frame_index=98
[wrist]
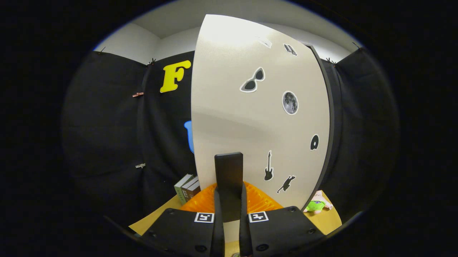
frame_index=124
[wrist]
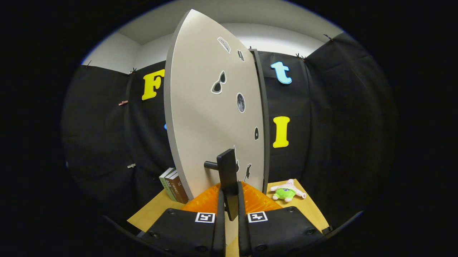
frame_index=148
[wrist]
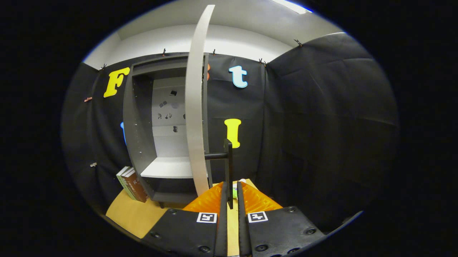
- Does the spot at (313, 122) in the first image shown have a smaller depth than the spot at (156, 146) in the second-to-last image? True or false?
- True.
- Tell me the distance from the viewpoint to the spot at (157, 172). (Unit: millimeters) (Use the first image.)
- Approximately 905 mm.
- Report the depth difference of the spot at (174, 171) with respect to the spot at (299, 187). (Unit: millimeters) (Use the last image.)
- Approximately -317 mm.
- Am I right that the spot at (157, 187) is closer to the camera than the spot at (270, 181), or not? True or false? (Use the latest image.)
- True.
